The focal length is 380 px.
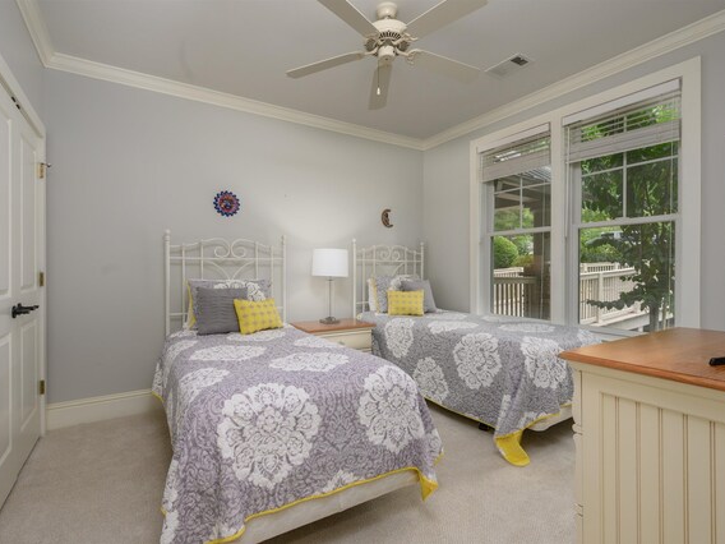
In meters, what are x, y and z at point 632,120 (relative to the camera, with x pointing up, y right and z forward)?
(1.16, 2.06, 2.97)

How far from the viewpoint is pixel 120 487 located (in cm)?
205

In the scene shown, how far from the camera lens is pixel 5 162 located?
1872 mm

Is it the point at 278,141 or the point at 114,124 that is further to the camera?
the point at 278,141

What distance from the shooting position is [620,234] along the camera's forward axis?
123 inches

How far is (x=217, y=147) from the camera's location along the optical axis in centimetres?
342

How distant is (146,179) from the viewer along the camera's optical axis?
3113 millimetres

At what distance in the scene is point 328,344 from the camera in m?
2.41

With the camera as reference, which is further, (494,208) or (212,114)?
(494,208)

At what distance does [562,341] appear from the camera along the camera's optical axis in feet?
8.48

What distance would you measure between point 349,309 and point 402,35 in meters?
2.73

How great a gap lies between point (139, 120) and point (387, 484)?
322cm

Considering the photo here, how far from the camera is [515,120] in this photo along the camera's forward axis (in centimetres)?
376

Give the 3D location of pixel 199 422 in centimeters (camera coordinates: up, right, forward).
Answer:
(-56, -61, 142)

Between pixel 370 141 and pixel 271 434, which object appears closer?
pixel 271 434

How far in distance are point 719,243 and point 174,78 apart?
13.5 ft

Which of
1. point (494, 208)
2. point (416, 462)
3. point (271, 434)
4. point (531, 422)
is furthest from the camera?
point (494, 208)

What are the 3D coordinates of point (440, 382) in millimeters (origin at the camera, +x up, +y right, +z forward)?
(-853, 603, 2976)

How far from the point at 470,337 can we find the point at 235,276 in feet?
6.92

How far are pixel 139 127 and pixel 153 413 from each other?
233 cm

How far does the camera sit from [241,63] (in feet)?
9.53

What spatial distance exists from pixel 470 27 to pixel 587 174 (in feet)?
5.44

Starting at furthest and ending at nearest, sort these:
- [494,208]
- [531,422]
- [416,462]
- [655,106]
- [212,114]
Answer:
1. [494,208]
2. [212,114]
3. [655,106]
4. [531,422]
5. [416,462]
